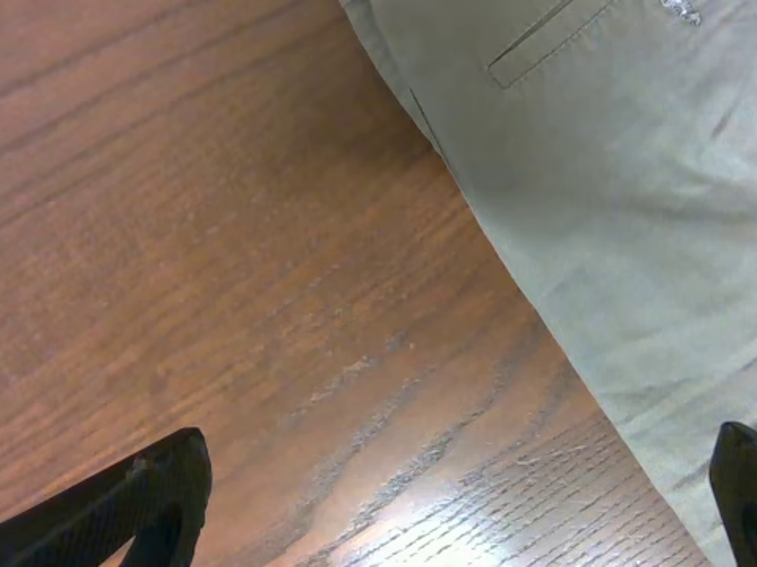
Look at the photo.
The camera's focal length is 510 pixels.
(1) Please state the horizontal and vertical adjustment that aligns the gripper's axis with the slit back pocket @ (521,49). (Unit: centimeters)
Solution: 2.3 cm right and 7.1 cm up
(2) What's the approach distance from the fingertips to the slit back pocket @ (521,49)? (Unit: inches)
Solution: 5.4 in
